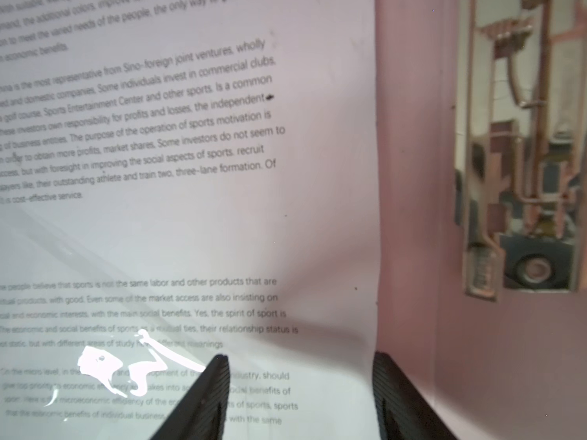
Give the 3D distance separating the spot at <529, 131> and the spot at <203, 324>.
The distance is about 5.0in.
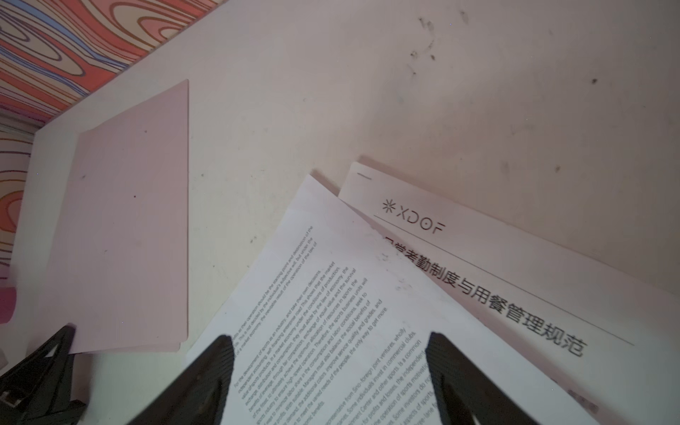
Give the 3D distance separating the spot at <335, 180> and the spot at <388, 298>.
The distance is about 3.8in.
